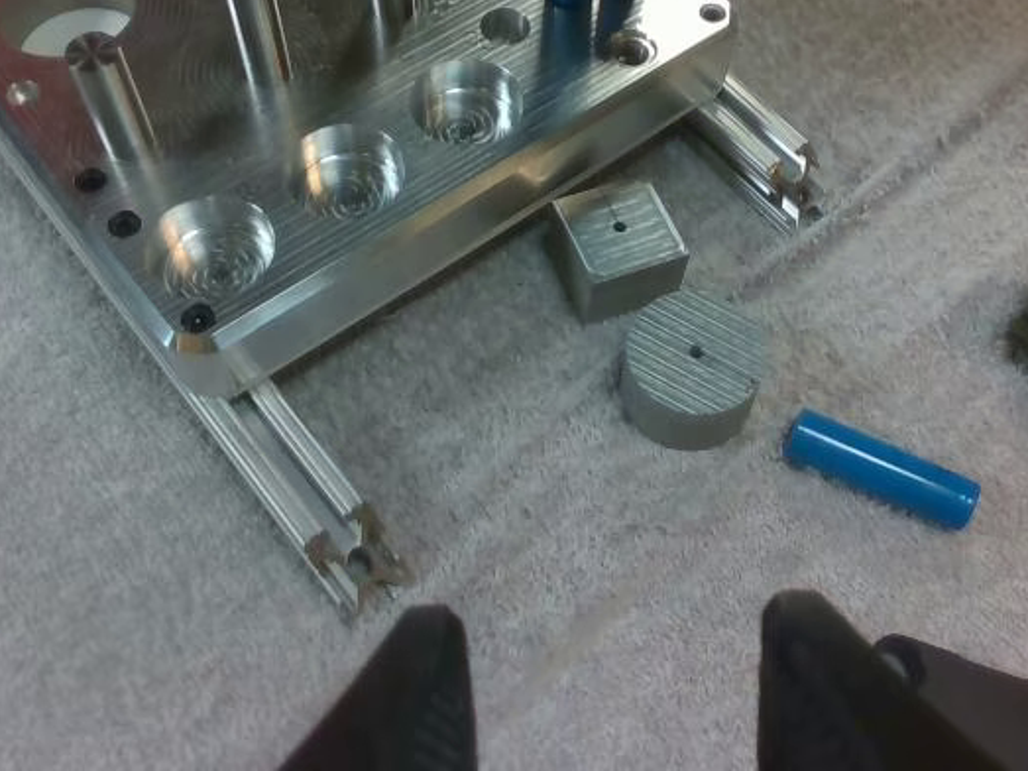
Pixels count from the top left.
Query: A card covers exactly one half of the image, right or left. Which half must it be if the round grey disc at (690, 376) is hidden?
Result: right
Query: Suppose something hits the round grey disc on the side next to the blue cylinder at (914, 484). Does the round grey disc move left or right in the image?
Result: left
Query: If sunlight bounced off a mirror at the blue cylinder at (914, 484) and landed on the square grey block at (616, 248), which way in the frame would the reflected light travel, right or left?
Result: left
Query: Cropping in from just one edge, from which edge, bottom or top, would the square grey block at (616, 248) survive longer than the round grey disc?
Result: bottom
